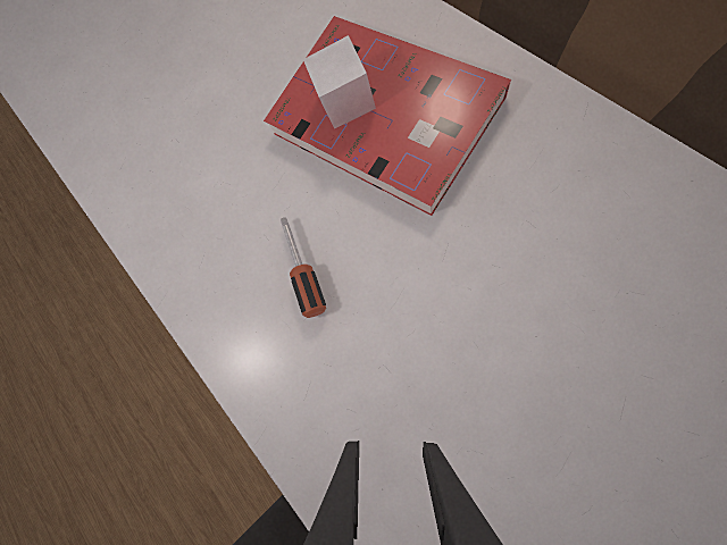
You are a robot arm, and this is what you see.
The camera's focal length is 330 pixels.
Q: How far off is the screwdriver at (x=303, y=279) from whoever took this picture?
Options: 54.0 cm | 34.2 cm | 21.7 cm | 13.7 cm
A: 34.2 cm
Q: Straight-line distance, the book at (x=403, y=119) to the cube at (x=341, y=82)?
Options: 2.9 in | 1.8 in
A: 2.9 in
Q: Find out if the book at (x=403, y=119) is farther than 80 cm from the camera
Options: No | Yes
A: No
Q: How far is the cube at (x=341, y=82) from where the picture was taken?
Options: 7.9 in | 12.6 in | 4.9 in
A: 12.6 in
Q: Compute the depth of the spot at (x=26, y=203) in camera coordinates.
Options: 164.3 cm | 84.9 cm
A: 164.3 cm
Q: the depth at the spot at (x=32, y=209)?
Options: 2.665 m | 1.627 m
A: 1.627 m
